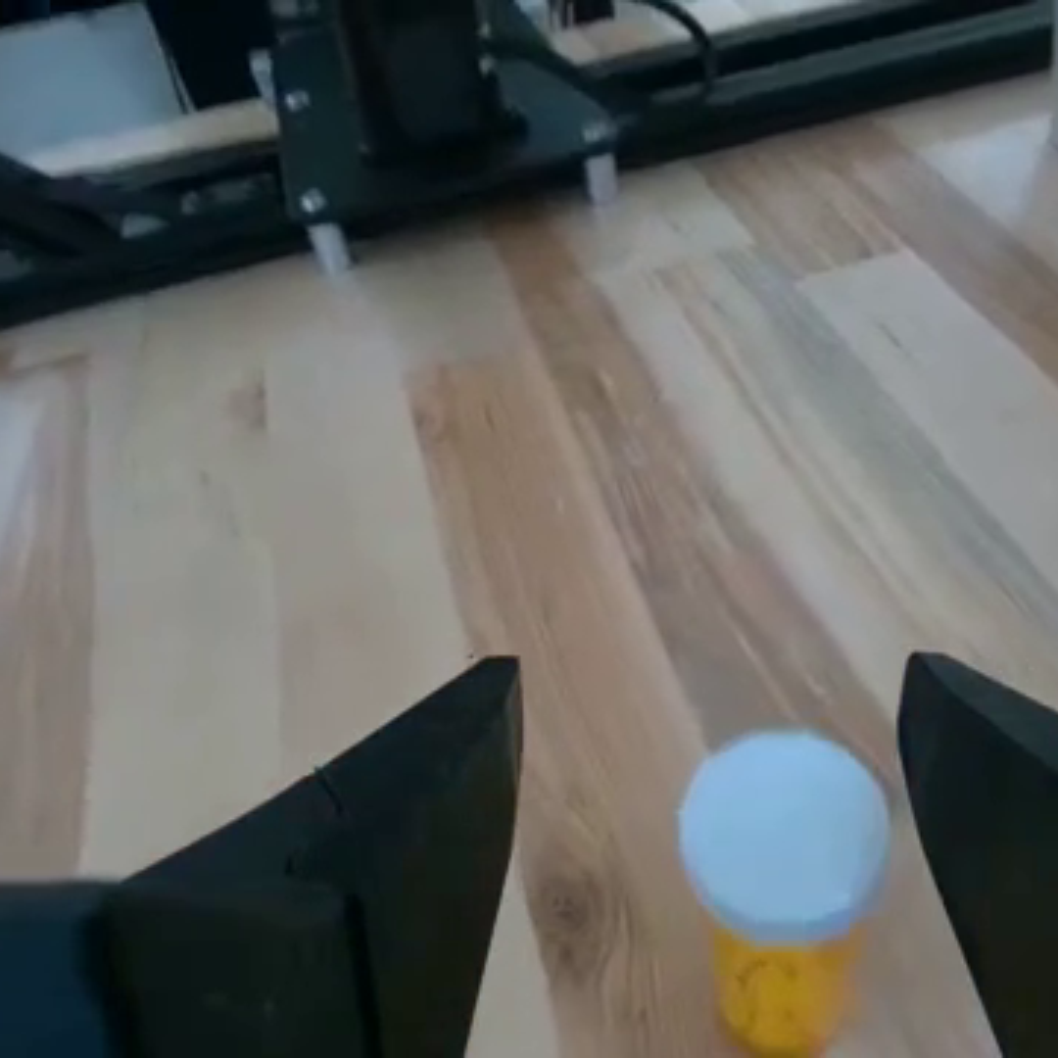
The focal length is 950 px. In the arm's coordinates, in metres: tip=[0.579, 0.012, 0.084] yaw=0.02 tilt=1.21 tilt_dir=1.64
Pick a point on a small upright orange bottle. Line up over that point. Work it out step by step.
Small upright orange bottle: pixel (783, 889)
Going straight down, the gripper lands at: (727, 795)
Gap right in the image ≈ 0.006 m
Gap up in the image ≈ -0.013 m
Image right, in the arm's axes = (cos(yaw), sin(yaw)) = (cos(0.02), sin(0.02)) = (1.000, 0.020)
Image up, in the arm's axes = (-sin(yaw), cos(yaw)) = (-0.020, 1.000)
Move = gap right × image right + gap up × image up = 0.006 × (1.000, 0.020) + (-0.013) × (-0.020, 1.000) = (0.006, -0.013) m
New position = tip + move = (0.579, 0.012) + (0.006, -0.013) = (0.585, -0.001) m
Length of the move = √(0.006² + (-0.013)²) = 0.014 m
Lined up before moving (within 0.02 m)? 0.014 < 0.02, so yes
